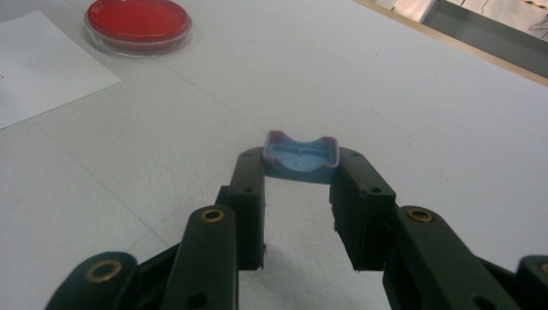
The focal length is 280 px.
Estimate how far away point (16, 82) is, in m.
0.17
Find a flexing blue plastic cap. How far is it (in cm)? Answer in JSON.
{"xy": [303, 162], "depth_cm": 8.3}
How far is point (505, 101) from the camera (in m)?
0.28
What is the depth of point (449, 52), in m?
0.33
